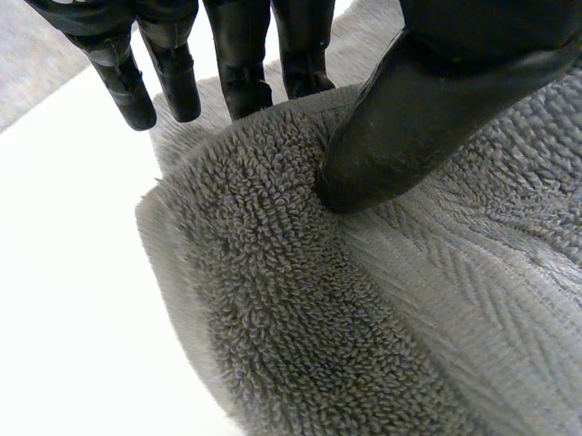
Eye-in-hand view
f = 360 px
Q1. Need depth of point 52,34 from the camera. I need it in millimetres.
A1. 524 millimetres

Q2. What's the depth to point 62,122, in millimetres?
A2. 465 millimetres

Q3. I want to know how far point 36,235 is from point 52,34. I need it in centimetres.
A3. 36.2 centimetres

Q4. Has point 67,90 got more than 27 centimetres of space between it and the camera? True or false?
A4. True

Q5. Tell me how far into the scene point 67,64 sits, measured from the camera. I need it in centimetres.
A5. 54.9 centimetres

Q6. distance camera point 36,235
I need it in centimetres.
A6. 34.1 centimetres

